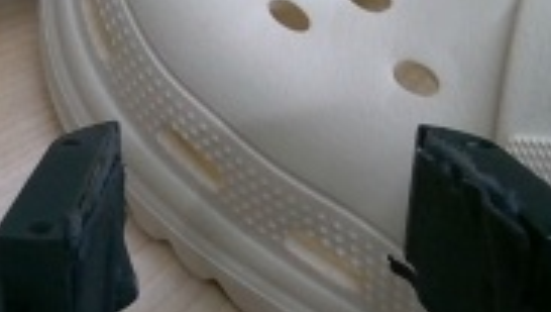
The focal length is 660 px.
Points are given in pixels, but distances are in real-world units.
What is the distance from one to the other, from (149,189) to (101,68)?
30 mm

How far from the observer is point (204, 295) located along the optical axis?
16.8 cm

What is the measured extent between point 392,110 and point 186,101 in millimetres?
41

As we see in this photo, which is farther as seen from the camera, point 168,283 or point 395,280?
point 168,283

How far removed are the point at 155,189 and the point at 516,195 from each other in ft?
0.296

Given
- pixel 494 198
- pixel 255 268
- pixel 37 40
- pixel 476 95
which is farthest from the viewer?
pixel 37 40

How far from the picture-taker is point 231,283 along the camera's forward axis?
0.157m

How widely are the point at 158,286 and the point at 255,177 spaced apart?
0.048m

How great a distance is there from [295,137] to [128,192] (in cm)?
5.0

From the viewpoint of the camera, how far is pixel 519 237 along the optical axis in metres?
0.076

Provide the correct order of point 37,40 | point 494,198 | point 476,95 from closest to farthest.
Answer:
point 494,198
point 476,95
point 37,40

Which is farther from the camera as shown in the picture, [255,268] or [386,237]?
[255,268]

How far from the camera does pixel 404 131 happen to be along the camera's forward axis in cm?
12.3

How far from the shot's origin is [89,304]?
7.8 centimetres

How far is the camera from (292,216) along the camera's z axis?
0.447 ft

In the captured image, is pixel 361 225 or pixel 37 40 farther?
pixel 37 40

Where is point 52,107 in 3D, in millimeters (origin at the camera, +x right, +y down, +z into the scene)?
(-61, -13, 174)

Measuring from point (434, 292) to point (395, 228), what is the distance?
1.23 inches

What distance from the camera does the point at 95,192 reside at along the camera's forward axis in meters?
0.083

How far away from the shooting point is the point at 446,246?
9.2cm

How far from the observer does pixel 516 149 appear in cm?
10.9

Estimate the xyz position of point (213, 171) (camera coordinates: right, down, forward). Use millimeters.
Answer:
(-14, 3, 142)

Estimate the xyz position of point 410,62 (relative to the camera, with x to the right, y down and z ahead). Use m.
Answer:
(0.025, -0.018, 0.127)
